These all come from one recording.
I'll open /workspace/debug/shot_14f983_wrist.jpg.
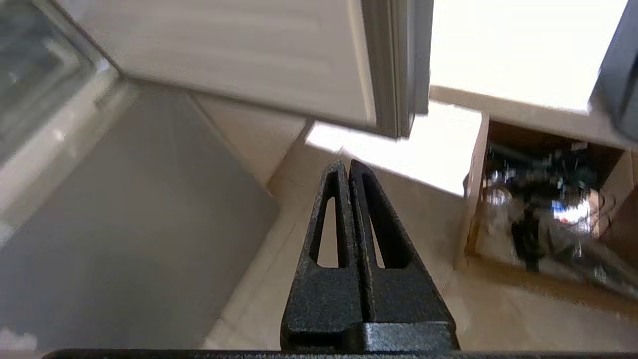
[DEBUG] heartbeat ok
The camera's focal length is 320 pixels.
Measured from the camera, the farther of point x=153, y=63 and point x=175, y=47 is point x=153, y=63.
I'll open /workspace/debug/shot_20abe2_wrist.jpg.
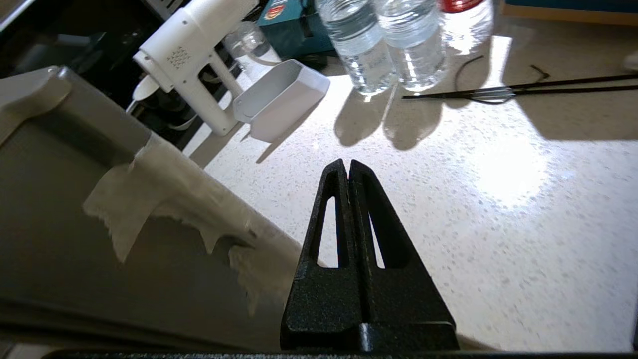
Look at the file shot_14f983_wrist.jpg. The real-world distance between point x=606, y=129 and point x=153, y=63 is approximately 62.5 centimeters.
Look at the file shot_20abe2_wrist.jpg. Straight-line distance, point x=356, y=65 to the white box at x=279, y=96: 13.9 centimeters.
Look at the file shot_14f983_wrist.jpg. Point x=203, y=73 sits 48.4 centimeters from the camera.
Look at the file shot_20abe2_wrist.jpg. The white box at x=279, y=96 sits 52.9 centimeters from the camera.
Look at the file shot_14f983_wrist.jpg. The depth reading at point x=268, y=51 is 37.4 centimeters.
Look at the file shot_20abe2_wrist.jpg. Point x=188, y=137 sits 69.9 centimeters from the camera.
